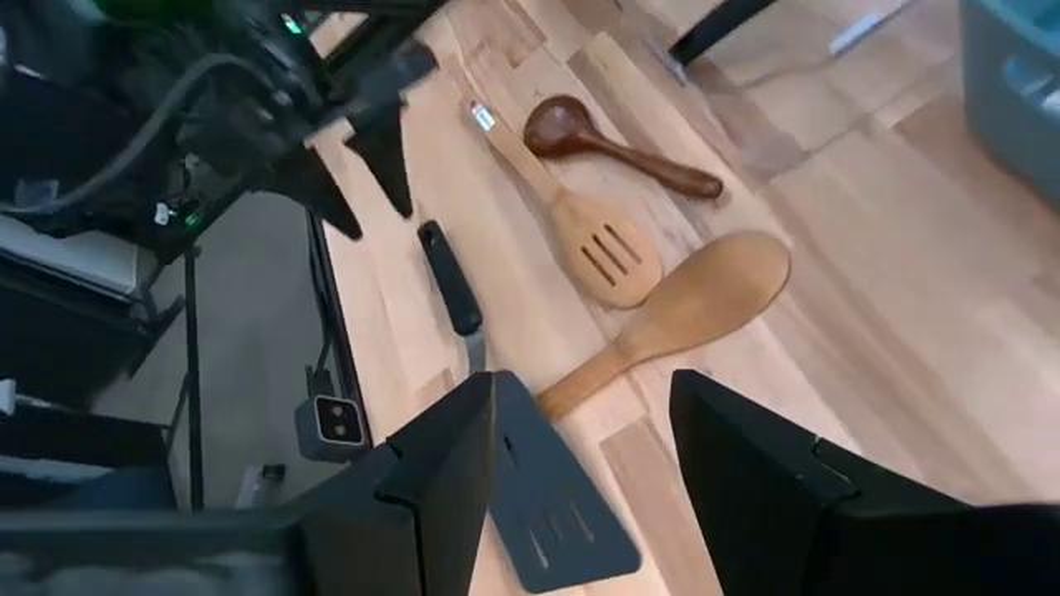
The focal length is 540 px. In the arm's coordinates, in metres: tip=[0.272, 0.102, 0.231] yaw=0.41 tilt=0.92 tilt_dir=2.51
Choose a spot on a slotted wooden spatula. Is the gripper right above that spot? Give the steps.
Slotted wooden spatula: at (608, 250)
Spot straight below the gripper: (800, 476)
Error right in the image ≈ -0.102 m
Error up in the image ≈ 0.162 m
Image right, in the arm's axes = (cos(yaw), sin(yaw)) = (cos(0.41), sin(0.41)) = (0.917, 0.399)
Image up, in the arm's axes = (-sin(yaw), cos(yaw)) = (-0.399, 0.917)
Move = error right × image right + error up × image up = -0.102 × (0.917, 0.399) + 0.162 × (-0.399, 0.917) = (-0.158, 0.108) m
Target = tip + move = (0.272, 0.102) + (-0.158, 0.108) = (0.114, 0.210) m
Length of the move = √((-0.158)² + 0.108²) = 0.191 m
Lined up (within 0.02 m)? 0.191 ≥ 0.02, so no
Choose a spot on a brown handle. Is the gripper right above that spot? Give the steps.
Brown handle: at (683, 179)
Spot straight below the gripper: (800, 476)
Error right in the image ≈ -0.041 m
Error up in the image ≈ 0.206 m
Image right, in the arm's axes = (cos(yaw), sin(yaw)) = (cos(0.41), sin(0.41)) = (0.917, 0.399)
Image up, in the arm's axes = (-sin(yaw), cos(yaw)) = (-0.399, 0.917)
Move = error right × image right + error up × image up = -0.041 × (0.917, 0.399) + 0.206 × (-0.399, 0.917) = (-0.120, 0.173) m
Target = tip + move = (0.272, 0.102) + (-0.120, 0.173) = (0.152, 0.275) m
Length of the move = √((-0.120)² + 0.173²) = 0.211 m
Lined up (within 0.02 m)? 0.211 ≥ 0.02, so no
